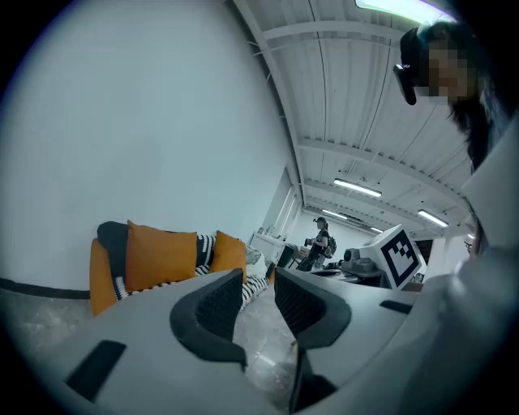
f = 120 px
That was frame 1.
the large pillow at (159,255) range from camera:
1.9 ft
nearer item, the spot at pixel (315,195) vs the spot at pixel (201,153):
the spot at pixel (201,153)
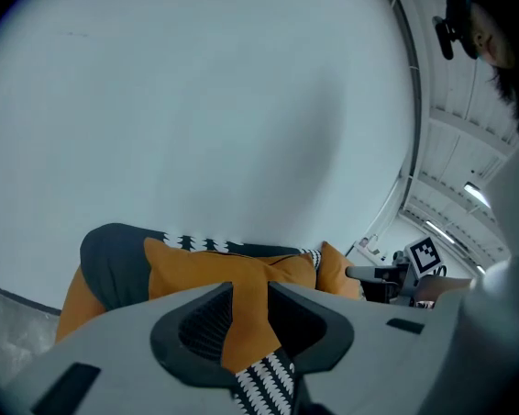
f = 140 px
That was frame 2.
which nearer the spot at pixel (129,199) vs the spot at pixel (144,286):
the spot at pixel (144,286)
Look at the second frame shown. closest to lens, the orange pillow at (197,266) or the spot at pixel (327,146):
the orange pillow at (197,266)
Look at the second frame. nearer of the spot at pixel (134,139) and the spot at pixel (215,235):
the spot at pixel (134,139)
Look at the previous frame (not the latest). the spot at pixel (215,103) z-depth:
2.7 ft
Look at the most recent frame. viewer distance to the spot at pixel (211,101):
0.8 ft
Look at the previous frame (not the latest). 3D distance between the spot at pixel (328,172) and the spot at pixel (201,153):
10.0 ft
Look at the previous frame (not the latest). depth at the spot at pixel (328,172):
9.5 ft
